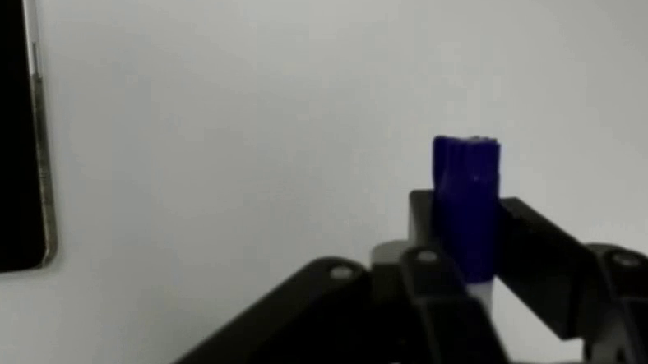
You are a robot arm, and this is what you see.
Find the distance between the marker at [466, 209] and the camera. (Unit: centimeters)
15.5 cm

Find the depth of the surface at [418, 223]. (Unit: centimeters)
15.6 cm

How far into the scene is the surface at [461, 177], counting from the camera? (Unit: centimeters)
15.6 cm

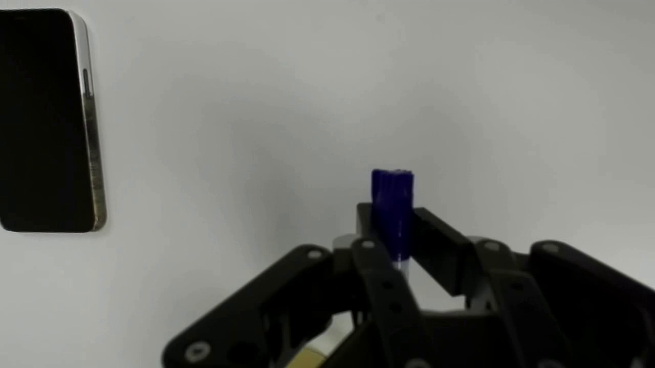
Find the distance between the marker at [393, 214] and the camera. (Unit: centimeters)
15.7 cm

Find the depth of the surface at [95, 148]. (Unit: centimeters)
25.5 cm

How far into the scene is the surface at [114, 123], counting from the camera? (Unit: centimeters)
25.5 cm

